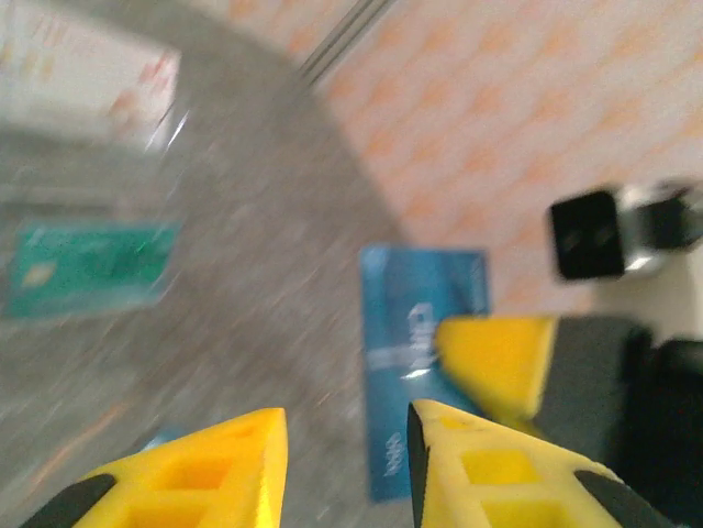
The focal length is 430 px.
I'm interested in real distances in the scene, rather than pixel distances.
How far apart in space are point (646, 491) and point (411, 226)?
63.5cm

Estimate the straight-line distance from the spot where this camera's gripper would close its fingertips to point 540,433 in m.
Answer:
0.08

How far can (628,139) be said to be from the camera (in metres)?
0.59

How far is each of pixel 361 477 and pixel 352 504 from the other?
0.082 feet

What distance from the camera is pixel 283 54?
76.5 cm

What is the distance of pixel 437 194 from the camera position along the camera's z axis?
733 millimetres

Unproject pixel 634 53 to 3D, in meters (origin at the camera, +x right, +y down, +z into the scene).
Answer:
(0.390, -0.286, 0.579)

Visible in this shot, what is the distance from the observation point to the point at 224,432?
0.08 metres

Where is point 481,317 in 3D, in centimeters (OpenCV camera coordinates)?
(5.1, 2.0, 16.3)

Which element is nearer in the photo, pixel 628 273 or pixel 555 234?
pixel 628 273

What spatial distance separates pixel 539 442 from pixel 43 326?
25.1 cm

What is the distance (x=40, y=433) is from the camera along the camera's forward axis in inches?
7.96

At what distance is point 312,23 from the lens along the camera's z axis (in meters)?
0.76

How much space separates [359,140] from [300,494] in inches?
25.64

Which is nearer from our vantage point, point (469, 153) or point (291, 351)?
point (291, 351)

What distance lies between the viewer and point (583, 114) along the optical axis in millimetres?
613

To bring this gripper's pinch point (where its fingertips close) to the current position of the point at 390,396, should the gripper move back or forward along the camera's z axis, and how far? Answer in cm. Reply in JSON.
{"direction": "forward", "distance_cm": 5.3}

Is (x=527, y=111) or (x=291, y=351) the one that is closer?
(x=291, y=351)

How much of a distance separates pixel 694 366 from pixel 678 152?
54.5 centimetres

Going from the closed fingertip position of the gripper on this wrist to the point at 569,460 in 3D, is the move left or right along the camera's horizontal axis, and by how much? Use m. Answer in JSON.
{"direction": "right", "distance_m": 0.032}

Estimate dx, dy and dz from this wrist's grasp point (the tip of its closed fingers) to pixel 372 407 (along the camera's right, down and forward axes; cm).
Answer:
(0.8, 1.3, 5.1)

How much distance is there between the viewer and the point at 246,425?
0.08 metres

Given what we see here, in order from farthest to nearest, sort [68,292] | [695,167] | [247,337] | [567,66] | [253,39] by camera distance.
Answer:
1. [253,39]
2. [567,66]
3. [695,167]
4. [247,337]
5. [68,292]

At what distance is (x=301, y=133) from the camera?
0.63 metres

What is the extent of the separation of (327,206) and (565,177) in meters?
0.36

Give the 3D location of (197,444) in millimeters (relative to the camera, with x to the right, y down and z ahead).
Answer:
(-25, 30, 72)

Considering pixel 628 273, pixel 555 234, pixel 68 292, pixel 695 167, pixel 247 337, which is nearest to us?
pixel 628 273
